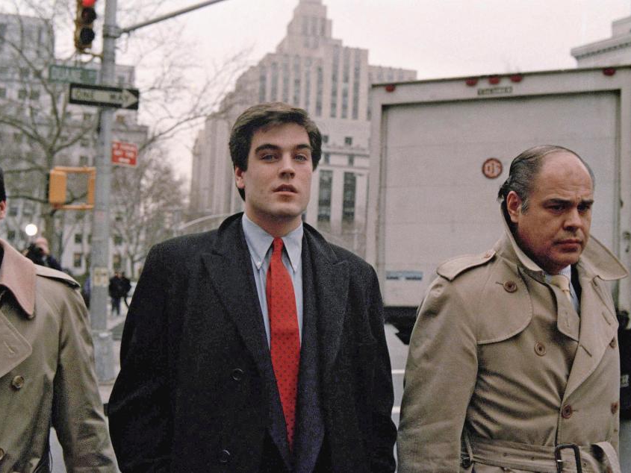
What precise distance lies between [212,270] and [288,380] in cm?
47

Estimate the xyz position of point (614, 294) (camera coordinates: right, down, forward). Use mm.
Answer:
(2908, 563, 7249)

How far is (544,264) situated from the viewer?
275 centimetres

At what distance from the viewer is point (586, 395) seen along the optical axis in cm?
257

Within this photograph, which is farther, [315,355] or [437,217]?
[437,217]

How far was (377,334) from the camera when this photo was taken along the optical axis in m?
2.85

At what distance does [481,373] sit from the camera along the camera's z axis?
2656 millimetres

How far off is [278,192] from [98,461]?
3.77 ft

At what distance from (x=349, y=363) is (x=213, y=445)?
22.0 inches

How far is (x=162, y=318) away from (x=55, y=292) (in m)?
0.43

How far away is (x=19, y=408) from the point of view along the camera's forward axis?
2495 millimetres

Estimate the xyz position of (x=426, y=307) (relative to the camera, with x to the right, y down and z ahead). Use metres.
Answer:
(0.41, 0.26, 2.77)

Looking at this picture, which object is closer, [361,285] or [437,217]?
[361,285]

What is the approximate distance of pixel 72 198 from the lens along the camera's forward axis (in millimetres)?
22111

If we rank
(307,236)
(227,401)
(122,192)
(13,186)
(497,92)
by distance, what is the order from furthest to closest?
(122,192) > (13,186) > (497,92) > (307,236) > (227,401)

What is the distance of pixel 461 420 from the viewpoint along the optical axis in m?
2.58

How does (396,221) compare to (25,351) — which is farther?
(396,221)

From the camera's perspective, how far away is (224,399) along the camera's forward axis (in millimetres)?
2488

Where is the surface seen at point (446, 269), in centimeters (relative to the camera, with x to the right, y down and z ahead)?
(49, 12, 278)

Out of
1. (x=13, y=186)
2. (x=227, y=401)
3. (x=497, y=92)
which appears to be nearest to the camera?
(x=227, y=401)

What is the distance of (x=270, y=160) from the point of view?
2723 mm

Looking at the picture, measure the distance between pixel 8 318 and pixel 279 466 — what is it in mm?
1060

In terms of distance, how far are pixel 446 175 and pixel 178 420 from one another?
5.91 metres
